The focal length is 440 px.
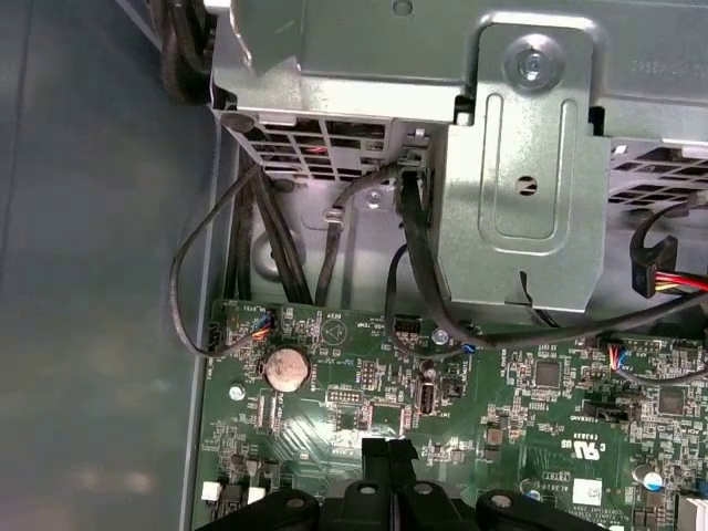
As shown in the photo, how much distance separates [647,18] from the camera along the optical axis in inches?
5.07

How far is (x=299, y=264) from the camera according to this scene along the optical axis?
8.74 inches

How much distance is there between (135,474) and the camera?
0.16 metres

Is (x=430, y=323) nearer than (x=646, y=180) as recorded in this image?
No

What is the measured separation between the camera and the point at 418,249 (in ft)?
0.44

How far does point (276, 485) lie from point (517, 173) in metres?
0.17

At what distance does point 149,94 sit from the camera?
0.14m

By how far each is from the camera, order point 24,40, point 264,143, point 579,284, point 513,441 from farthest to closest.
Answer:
point 513,441 → point 264,143 → point 579,284 → point 24,40

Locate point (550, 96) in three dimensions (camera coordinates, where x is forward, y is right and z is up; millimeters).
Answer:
(128, 58, 52)

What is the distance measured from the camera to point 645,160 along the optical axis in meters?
0.15

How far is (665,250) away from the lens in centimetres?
16.4

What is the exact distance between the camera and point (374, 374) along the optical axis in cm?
20.8

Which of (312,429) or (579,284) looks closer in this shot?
(579,284)

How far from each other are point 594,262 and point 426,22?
0.09m

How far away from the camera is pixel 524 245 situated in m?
0.13

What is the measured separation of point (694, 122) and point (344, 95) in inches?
4.12

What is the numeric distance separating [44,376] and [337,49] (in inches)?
4.73

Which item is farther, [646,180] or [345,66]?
[646,180]

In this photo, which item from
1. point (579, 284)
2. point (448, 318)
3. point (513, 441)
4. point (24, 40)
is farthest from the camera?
point (513, 441)

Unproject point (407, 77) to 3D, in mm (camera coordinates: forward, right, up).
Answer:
(131, 17, 58)

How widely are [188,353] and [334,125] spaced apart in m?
0.12

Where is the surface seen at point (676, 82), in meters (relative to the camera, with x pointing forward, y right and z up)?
(0.128, 0.096, 0.056)

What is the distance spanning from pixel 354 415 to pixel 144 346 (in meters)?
0.10
